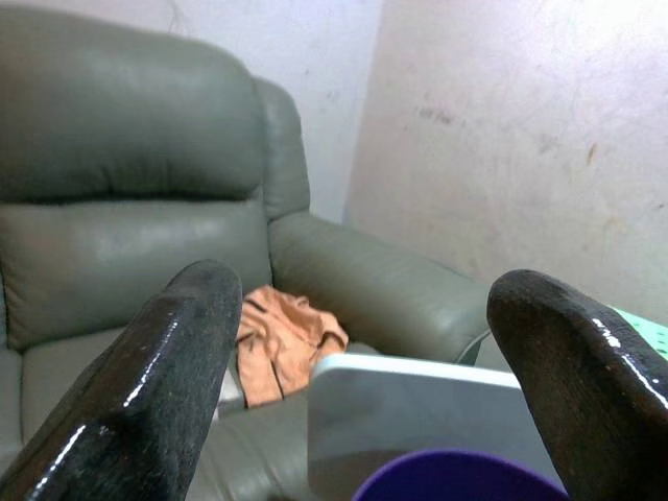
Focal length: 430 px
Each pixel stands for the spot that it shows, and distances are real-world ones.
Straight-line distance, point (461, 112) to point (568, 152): 0.314 meters.
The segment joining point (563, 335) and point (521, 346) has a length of 0.016 meters.
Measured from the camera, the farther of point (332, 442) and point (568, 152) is point (568, 152).
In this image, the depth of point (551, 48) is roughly 0.975 meters.
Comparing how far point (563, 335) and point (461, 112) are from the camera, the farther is point (461, 112).
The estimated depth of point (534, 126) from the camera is 1.017 meters.
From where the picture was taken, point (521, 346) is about 0.088 meters away.
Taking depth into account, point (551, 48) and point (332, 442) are 0.985 meters apart.
